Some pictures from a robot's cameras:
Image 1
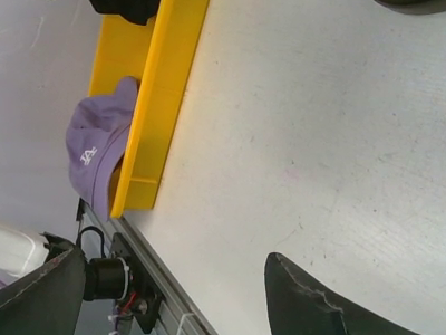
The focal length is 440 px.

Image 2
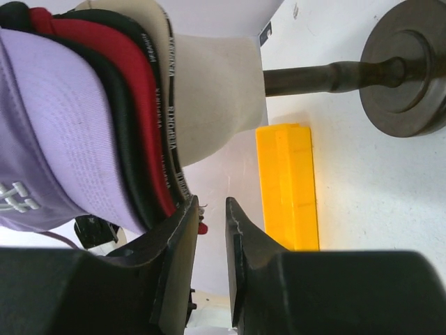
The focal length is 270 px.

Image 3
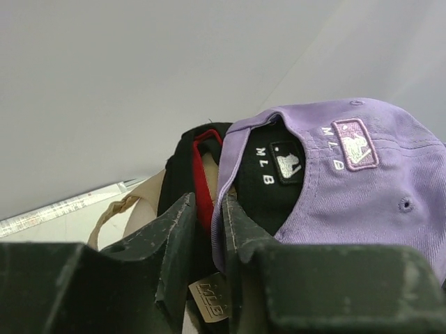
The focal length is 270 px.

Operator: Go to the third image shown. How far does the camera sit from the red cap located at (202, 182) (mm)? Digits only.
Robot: 145
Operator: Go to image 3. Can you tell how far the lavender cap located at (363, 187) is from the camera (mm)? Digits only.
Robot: 137
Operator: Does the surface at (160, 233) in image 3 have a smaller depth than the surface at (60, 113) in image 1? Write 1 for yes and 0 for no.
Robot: 1
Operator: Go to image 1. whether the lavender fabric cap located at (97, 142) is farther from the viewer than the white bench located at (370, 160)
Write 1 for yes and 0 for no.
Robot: 1
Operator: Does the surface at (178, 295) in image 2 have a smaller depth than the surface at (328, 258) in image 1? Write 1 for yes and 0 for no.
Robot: 1
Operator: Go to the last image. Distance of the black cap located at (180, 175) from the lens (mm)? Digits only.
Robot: 155
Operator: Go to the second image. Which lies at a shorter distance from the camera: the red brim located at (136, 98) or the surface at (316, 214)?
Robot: red brim located at (136, 98)
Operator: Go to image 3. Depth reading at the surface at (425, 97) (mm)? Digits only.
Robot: 596
